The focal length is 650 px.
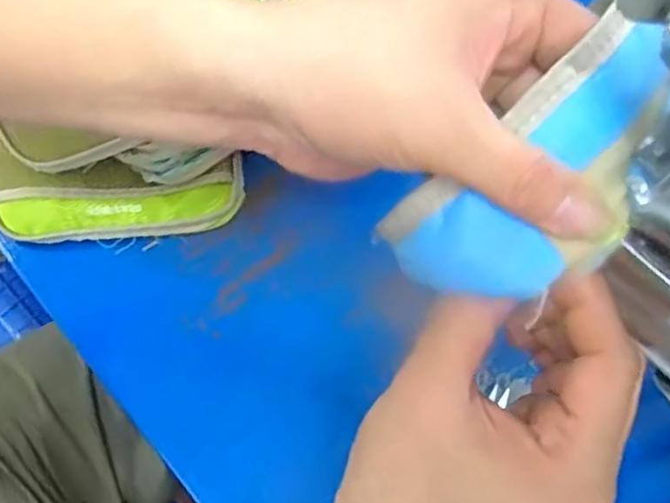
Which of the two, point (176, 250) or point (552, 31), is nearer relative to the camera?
point (552, 31)

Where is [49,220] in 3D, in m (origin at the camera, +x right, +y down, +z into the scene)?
(-0.211, -0.023, 0.481)

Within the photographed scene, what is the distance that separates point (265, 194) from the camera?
50.2 cm

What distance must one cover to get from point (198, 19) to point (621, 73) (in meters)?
0.137

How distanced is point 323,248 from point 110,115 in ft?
0.822

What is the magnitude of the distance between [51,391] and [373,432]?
13.50 inches

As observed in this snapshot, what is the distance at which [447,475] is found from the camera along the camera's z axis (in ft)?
0.714

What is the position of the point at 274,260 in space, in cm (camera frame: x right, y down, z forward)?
(-4.5, 0.7, 47.8)

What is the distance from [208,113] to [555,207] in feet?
0.393

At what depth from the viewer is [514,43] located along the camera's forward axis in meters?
0.218

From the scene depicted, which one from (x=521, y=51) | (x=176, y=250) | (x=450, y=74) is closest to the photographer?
(x=450, y=74)

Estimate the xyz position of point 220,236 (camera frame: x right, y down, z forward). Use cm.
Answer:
(-8.7, -1.1, 49.6)

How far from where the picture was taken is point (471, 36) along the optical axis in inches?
8.21

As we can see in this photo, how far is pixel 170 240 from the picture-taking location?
0.499 meters

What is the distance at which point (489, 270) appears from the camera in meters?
0.223

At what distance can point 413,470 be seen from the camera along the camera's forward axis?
225 mm

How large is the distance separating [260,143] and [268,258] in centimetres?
25.3

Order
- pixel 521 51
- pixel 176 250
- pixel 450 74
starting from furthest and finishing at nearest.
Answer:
1. pixel 176 250
2. pixel 521 51
3. pixel 450 74

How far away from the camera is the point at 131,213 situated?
491mm

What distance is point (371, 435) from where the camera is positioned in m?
0.238

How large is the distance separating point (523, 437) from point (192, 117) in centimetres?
15.8

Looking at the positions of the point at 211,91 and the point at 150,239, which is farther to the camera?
the point at 150,239

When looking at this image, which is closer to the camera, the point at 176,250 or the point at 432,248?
the point at 432,248
